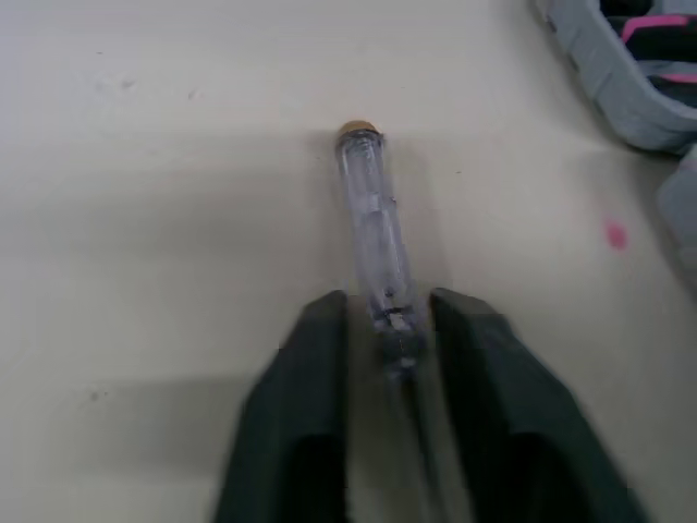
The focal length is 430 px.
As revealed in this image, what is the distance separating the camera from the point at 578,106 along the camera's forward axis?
142 millimetres

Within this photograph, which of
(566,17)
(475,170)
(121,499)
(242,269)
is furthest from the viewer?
(566,17)

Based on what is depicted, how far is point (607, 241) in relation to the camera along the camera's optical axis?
115 mm

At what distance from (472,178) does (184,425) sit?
0.312 ft

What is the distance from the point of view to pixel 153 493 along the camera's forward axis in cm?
7.8

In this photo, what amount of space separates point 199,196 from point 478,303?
0.072 meters

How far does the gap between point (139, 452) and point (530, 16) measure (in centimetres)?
19.2

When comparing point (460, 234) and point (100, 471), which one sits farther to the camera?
point (460, 234)

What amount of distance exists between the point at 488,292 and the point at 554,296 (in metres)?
0.017

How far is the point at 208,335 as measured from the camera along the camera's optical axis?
93 millimetres

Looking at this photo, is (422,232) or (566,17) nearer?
(422,232)

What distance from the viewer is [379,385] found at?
93mm

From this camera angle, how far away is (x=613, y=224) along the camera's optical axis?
11.8 cm

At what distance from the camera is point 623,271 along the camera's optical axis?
11.1cm

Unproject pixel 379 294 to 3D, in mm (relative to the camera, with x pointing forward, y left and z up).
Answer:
(97, -7, -7)

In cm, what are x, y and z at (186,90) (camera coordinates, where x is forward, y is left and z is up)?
(12.6, 4.8, 5.1)

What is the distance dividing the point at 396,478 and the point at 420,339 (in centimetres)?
2.8

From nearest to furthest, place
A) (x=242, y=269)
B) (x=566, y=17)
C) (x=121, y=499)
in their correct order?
1. (x=121, y=499)
2. (x=242, y=269)
3. (x=566, y=17)

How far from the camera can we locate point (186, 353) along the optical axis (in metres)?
0.091

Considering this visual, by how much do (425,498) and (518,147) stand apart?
100mm

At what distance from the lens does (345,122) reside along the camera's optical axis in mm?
125

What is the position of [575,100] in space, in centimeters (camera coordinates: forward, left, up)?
(14.3, -7.6, 5.5)

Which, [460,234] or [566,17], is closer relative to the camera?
[460,234]
